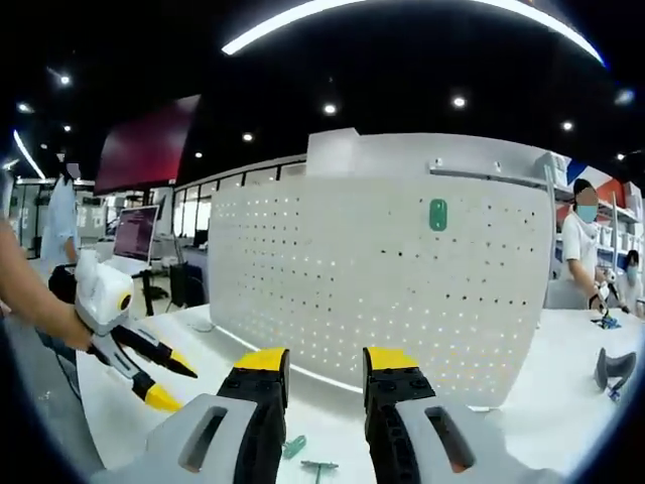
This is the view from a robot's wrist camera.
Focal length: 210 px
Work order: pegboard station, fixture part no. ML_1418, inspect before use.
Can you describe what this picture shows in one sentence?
A gripper with yellow-tipped fingers faces a white perforated board on a white table, with a second gripper held at the left and masked people in the background.
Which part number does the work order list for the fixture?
ML_1418
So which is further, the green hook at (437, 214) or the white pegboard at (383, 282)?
The white pegboard.
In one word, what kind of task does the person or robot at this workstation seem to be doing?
Assembly
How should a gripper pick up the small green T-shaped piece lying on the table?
Close the fingertips gently around its narrow stem and lift it straight up.
